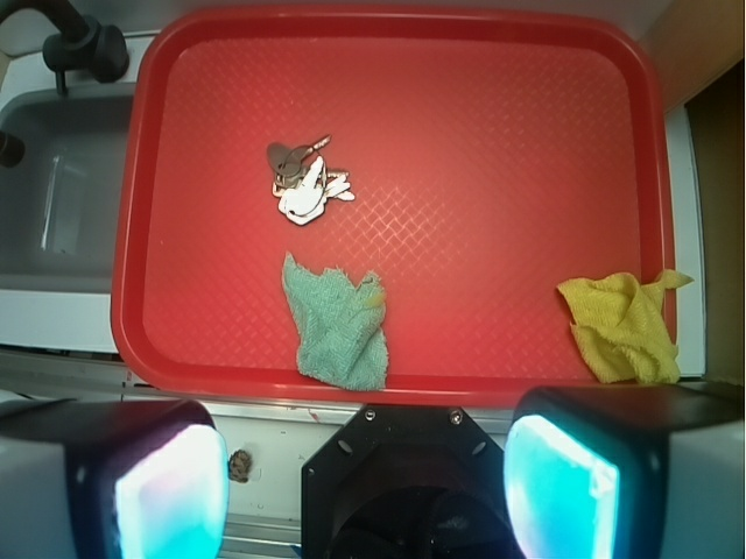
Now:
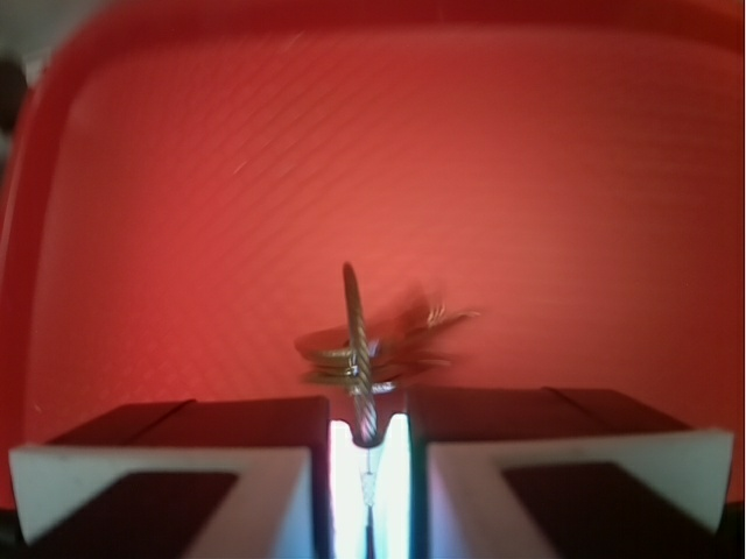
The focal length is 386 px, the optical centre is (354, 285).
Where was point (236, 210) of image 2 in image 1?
[284, 118]
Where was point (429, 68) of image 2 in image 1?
[381, 52]
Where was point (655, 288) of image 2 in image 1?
[484, 152]
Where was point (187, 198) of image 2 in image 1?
[256, 112]
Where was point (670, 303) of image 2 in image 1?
[491, 159]
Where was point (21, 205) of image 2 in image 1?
[149, 114]
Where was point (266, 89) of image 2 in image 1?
[298, 58]
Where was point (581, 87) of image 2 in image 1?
[451, 63]
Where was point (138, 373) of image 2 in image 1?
[231, 204]
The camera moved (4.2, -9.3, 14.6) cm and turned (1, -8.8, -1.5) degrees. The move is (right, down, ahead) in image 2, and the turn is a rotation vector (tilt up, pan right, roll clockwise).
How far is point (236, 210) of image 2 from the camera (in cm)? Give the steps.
Same point in image 1: (284, 118)
Lens distortion: small
Corrected for the turn = (284, 118) rotated by (-1, 8.8, 1.5) degrees = (349, 127)
Disparity in x = 349 - 236 = 113 px
Pixels from centre = 349 - 354 = -5 px
Depth = (focal length · move right - pixels from centre · move ahead) / disparity = (386 · 4.2 - (-5) · 14.6) / 113 = (1621.2 - (-73)) / 113 = 1694.2 / 113 = 15.0 cm
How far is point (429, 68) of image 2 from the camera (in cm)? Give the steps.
Same point in image 1: (381, 52)
Lens distortion: small
Corrected for the turn = (381, 52) rotated by (-1, 8.8, 1.5) degrees = (447, 57)
Disparity in x = 447 - 429 = 18 px
Pixels from centre = 447 - 354 = 93 px
Depth = (focal length · move right - pixels from centre · move ahead) / disparity = (386 · 4.2 - 93 · 14.6) / 18 = (1621.2 - 1357.8) / 18 = 263.4 / 18 = 14.6 cm
